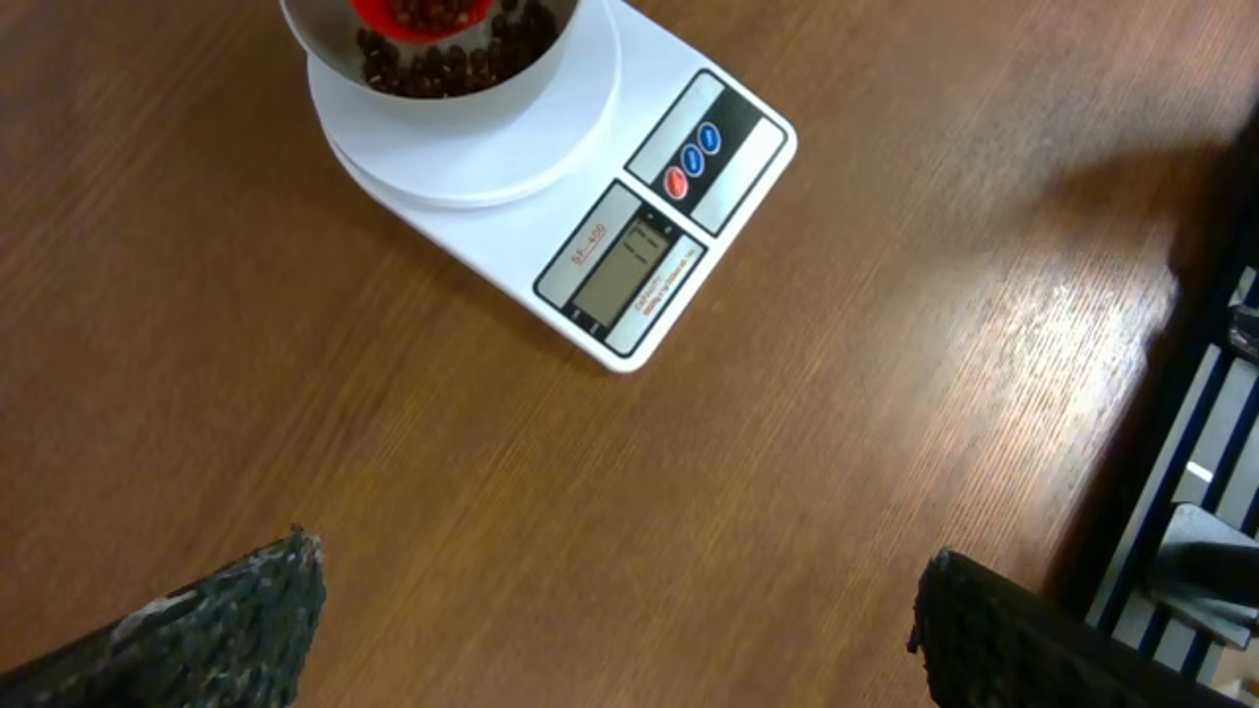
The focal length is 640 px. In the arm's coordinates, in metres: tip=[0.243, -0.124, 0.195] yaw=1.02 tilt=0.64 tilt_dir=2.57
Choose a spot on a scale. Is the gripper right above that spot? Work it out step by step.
Scale: pixel (587, 195)
Spot straight below the gripper: (621, 510)
Offset right in the image ≈ -0.018 m
Offset up in the image ≈ 0.145 m
Image right, in the arm's axes = (cos(yaw), sin(yaw)) = (cos(1.02), sin(1.02)) = (0.523, 0.852)
Image up, in the arm's axes = (-sin(yaw), cos(yaw)) = (-0.852, 0.523)
Move = offset right × image right + offset up × image up = -0.018 × (0.523, 0.852) + 0.145 × (-0.852, 0.523) = (-0.133, 0.060) m
Target = tip + move = (0.243, -0.124) + (-0.133, 0.060) = (0.110, -0.064) m
Length of the move = √((-0.133)² + 0.060²) = 0.146 m
Lined up (within 0.02 m)? 0.146 ≥ 0.02, so no
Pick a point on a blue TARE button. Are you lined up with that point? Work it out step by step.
Blue TARE button: pixel (711, 136)
Spot straight below the gripper: (621, 510)
Offset right in the image ≈ 0.041 m
Offset up in the image ≈ 0.179 m
Image right, in the arm's axes = (cos(yaw), sin(yaw)) = (cos(1.02), sin(1.02)) = (0.523, 0.852)
Image up, in the arm's axes = (-sin(yaw), cos(yaw)) = (-0.852, 0.523)
Move = offset right × image right + offset up × image up = 0.041 × (0.523, 0.852) + 0.179 × (-0.852, 0.523) = (-0.131, 0.129) m
Target = tip + move = (0.243, -0.124) + (-0.131, 0.129) = (0.112, 0.005) m
Length of the move = √((-0.131)² + 0.129²) = 0.184 m
Lined up (within 0.02 m)? 0.184 ≥ 0.02, so no
